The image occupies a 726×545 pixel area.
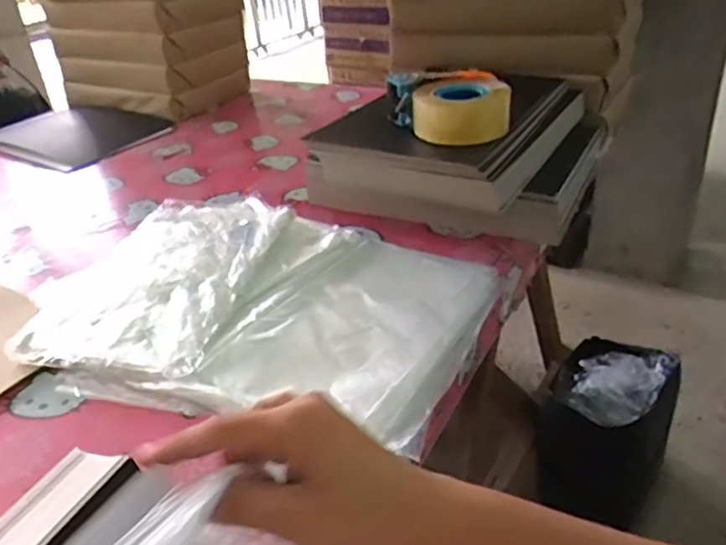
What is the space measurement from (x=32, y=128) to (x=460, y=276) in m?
1.064

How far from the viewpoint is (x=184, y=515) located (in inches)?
10.18

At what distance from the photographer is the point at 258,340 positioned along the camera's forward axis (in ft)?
2.203

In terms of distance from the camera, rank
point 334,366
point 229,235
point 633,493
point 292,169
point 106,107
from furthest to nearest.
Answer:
1. point 106,107
2. point 633,493
3. point 292,169
4. point 229,235
5. point 334,366

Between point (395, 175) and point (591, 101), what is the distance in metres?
0.426

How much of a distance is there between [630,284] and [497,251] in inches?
60.94

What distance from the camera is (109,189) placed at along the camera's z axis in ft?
3.507

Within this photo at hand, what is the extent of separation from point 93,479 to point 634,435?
1173mm

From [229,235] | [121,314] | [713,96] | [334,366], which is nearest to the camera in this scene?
[334,366]

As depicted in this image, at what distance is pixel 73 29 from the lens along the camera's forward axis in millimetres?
1345

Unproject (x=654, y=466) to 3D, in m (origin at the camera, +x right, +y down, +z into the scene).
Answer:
(0.580, 0.386, 1.247)

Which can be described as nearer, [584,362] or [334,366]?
[334,366]

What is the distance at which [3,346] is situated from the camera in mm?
681

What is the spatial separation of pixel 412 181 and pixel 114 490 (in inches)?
22.63

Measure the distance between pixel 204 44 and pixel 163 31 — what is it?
0.108m

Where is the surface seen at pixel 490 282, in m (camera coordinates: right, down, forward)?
(0.152, 0.012, 0.745)

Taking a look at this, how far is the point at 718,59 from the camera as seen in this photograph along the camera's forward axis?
186.1 cm

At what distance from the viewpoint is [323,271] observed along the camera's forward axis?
30.54 inches

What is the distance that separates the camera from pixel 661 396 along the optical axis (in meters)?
1.272

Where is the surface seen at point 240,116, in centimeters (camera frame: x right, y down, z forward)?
(-27.4, -34.7, 139.9)

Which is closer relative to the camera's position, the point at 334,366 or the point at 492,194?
the point at 334,366

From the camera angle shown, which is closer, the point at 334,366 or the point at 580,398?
the point at 334,366

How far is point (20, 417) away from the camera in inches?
24.12
